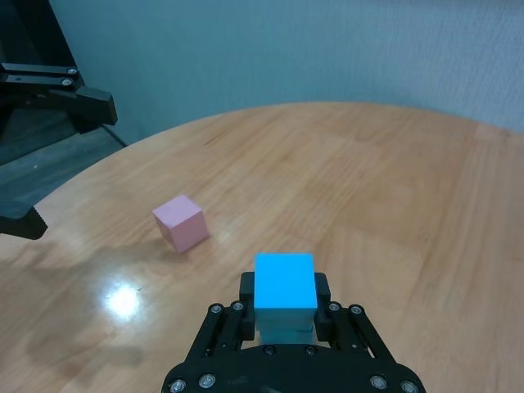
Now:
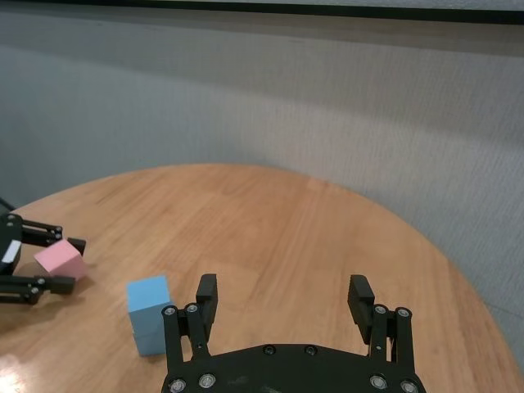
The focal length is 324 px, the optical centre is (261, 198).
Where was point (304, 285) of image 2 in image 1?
[499, 284]
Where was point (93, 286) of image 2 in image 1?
[204, 247]
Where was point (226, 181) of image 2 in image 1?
[358, 124]
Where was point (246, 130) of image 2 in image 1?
[387, 58]
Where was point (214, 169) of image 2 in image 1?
[342, 109]
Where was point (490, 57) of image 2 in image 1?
out of view
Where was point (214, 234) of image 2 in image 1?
[350, 193]
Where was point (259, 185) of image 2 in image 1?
[405, 131]
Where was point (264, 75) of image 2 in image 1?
out of view
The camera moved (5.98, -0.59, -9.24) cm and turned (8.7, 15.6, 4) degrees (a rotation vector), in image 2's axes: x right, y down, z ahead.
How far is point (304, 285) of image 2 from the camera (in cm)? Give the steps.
In image 1: (499, 284)
Lens distortion: small
Corrected for the turn = (499, 284) rotated by (-8.7, -15.6, -4) degrees = (397, 310)
Disparity in x = 397 - 304 = 93 px
Pixels from centre = 397 - 261 = 136 px
Depth = (focal length * move right - pixels from centre * move ahead) / disparity = (324 * 5.98 - 136 * (-9.24)) / 93 = (1937.52 - (-1256.64)) / 93 = 3194.16 / 93 = 34.3 cm
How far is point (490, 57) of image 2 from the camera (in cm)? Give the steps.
In image 1: out of view, so can't triangulate
Depth by eye ~ 34.5 cm
